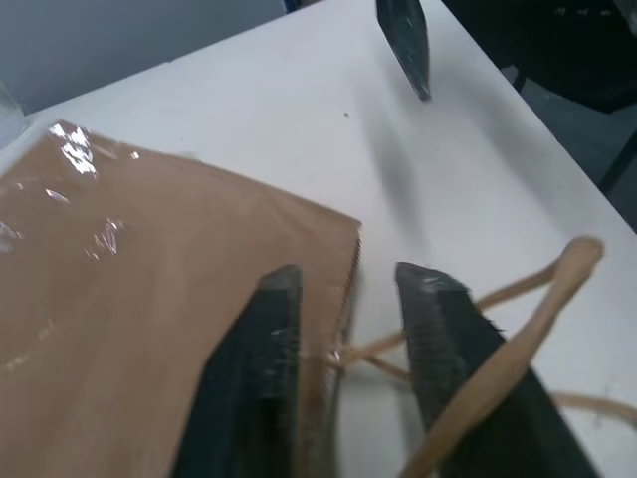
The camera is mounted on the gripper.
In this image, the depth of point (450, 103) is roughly 24.9 centimetres.
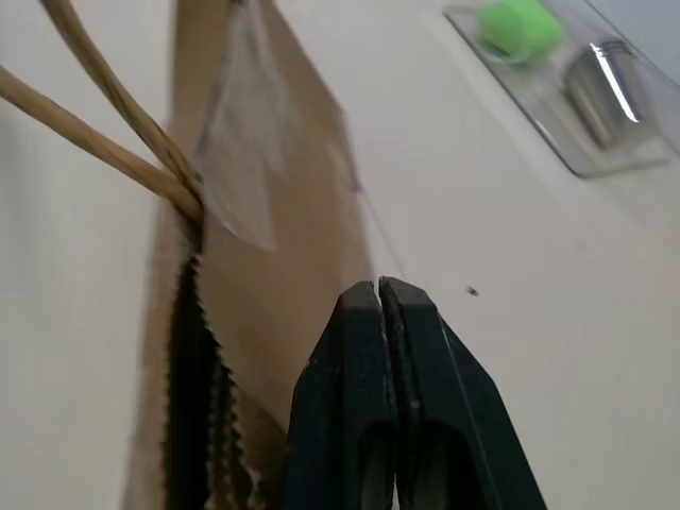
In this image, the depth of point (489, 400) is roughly 6.3 centimetres.
